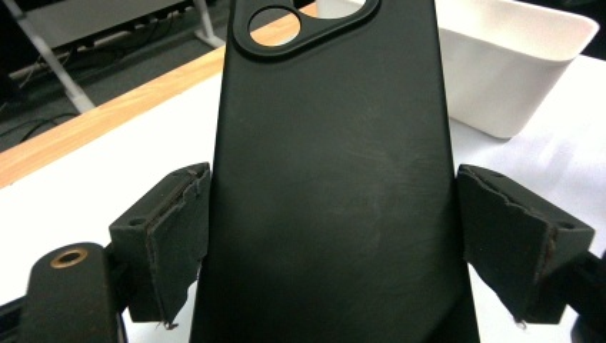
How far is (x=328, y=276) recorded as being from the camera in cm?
8.7

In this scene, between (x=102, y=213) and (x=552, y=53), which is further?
(x=552, y=53)

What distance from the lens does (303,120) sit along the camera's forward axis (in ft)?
0.33

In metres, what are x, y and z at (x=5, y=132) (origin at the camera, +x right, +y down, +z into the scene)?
(-1.311, -0.174, 1.356)

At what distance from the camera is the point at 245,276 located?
0.09 metres

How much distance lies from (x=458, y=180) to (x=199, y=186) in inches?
2.92

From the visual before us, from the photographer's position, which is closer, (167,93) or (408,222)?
(408,222)

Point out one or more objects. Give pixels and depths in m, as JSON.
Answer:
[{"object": "black phone case", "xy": [329, 177], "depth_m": 0.095}]

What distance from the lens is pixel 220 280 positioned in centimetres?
8.9

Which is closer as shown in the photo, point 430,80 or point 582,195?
point 430,80

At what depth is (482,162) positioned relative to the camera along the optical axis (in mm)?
300

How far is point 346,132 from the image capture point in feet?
0.32

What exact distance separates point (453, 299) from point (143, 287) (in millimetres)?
78

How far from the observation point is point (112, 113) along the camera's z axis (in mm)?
414

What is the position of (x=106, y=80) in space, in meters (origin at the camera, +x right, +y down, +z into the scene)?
(-1.020, -0.473, 1.597)

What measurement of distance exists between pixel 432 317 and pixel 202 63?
19.43 inches

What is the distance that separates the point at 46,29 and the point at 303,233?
1.70 meters

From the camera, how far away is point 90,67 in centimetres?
168.2
